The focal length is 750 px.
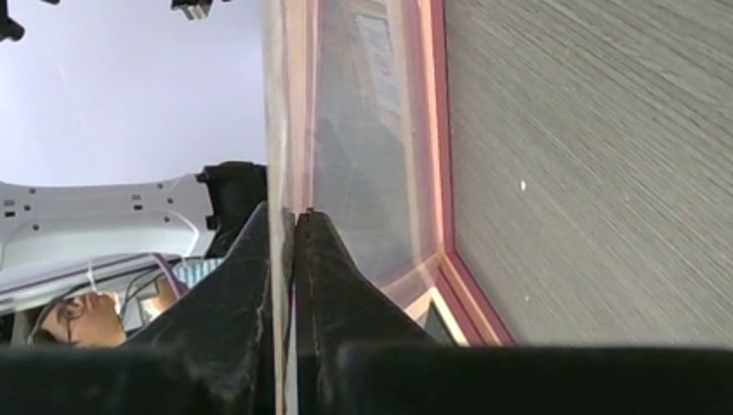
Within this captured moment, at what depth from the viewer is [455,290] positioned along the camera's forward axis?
450 millimetres

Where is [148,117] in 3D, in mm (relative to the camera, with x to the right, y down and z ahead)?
(-291, -120, 976)

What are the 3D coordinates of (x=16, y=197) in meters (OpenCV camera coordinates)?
(-0.295, -0.008, 0.613)

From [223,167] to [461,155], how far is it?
358mm

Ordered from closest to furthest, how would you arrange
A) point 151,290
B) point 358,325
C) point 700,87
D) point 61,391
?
point 61,391 < point 358,325 < point 700,87 < point 151,290

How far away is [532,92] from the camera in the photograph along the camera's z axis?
29.4cm

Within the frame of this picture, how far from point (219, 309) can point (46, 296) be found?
0.947 meters

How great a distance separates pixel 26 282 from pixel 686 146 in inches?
34.95

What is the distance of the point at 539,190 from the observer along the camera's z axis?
0.315 m

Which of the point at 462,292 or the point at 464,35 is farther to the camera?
the point at 462,292

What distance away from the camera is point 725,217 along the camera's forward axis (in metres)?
0.206

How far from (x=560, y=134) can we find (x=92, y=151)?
827 millimetres

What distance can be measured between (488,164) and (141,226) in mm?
381

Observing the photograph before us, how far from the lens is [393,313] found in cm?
9.1

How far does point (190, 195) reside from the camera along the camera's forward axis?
67.7cm

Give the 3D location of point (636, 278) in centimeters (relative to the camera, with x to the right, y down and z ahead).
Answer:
(8.9, 2.3, 26.0)

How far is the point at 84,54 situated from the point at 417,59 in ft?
2.121

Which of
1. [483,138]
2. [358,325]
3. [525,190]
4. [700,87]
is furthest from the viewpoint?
[483,138]

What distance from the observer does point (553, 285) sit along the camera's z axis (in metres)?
0.327

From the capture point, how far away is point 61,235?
24.20 inches

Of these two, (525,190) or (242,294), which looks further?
(525,190)

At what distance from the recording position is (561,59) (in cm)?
26.5

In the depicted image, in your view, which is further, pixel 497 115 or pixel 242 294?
pixel 497 115
